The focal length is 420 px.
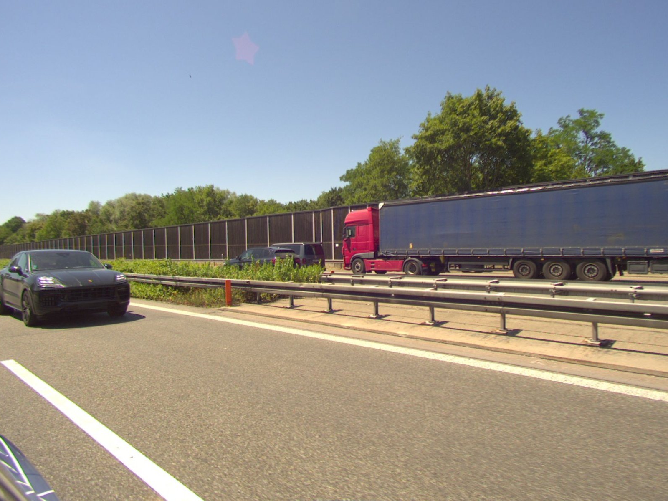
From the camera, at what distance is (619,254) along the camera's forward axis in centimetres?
1586

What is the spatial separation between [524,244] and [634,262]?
4059mm

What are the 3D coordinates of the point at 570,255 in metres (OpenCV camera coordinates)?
(9.77, 0.21, 17.01)

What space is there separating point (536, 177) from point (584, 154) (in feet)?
68.0

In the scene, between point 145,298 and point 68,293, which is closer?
point 68,293

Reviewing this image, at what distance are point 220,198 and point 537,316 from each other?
242 feet

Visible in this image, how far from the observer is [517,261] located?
19017 millimetres

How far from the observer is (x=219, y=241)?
51.2 metres

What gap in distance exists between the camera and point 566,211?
17.2 meters

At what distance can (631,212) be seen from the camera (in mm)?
15665

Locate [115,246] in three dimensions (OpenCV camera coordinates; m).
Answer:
(-38.35, -0.57, 74.08)

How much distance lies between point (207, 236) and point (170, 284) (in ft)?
133

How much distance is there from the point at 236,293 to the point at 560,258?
13.6 metres

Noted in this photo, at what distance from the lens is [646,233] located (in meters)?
15.3

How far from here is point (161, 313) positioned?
11.5 m

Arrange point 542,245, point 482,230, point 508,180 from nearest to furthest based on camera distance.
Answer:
1. point 542,245
2. point 482,230
3. point 508,180

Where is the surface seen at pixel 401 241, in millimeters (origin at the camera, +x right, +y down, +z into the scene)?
(3697, -472, 22731)

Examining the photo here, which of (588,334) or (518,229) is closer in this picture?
(588,334)

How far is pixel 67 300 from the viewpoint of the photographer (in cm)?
1160

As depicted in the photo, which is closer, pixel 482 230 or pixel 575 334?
pixel 575 334

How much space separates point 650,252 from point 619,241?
1055 millimetres

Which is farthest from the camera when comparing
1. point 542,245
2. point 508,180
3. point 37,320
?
point 508,180

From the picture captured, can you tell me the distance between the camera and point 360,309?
995cm
